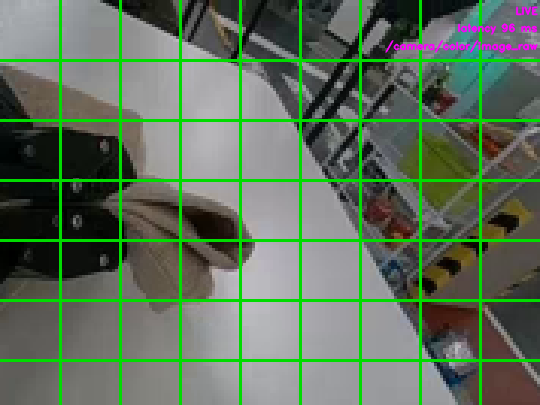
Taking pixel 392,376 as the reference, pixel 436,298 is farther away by 1.93m.
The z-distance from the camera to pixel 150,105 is 0.55m.
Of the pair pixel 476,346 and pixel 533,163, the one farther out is pixel 476,346.
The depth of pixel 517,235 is 2.05m.
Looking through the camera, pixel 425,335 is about 2.12m away.
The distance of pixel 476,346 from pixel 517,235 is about 0.80m.
